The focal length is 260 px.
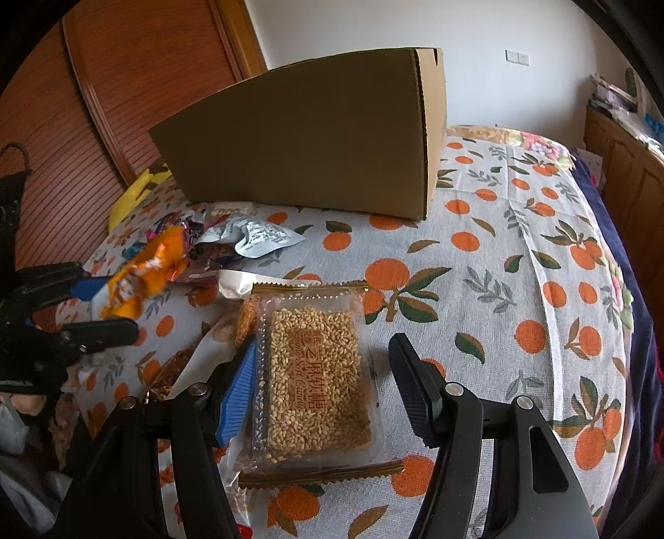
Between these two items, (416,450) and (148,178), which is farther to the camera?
(148,178)

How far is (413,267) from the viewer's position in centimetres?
15.3

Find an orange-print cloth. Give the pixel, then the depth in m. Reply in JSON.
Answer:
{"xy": [519, 290], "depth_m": 0.121}

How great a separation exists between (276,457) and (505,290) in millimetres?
147

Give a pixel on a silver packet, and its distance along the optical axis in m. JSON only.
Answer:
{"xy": [257, 239], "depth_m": 0.166}

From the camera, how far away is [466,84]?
1191mm

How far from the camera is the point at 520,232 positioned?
0.484ft

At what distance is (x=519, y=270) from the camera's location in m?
0.129

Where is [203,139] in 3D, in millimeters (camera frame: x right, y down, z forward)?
(-116, -127, 197)

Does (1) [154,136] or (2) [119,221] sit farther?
(2) [119,221]

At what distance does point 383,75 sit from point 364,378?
0.497 feet

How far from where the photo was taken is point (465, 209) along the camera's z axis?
0.175m

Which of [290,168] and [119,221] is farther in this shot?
[119,221]

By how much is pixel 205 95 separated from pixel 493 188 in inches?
43.82

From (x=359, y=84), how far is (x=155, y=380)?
0.226 m

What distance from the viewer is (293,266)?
177 mm

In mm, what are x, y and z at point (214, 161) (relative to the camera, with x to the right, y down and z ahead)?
(-110, -112, 217)

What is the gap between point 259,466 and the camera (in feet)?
0.245

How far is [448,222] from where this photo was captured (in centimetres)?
17.1
